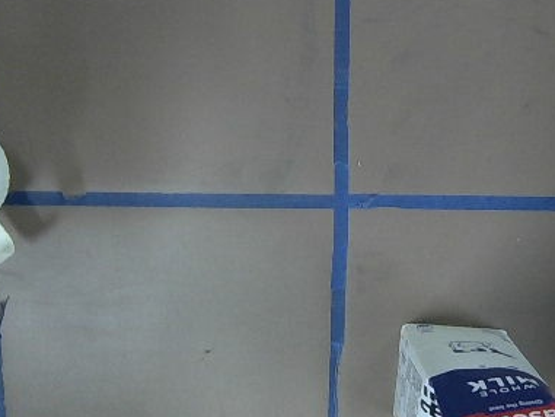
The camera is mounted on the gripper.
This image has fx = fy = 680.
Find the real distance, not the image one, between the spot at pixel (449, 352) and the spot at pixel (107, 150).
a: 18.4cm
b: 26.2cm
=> b
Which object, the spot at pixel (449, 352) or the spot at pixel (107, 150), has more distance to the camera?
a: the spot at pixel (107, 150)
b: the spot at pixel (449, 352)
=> a
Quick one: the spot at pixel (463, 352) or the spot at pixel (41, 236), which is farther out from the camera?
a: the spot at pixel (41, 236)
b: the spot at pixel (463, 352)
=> a
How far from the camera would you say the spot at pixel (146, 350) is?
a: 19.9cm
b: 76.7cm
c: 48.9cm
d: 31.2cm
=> c
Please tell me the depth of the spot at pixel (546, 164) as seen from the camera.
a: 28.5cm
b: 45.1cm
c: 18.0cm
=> b
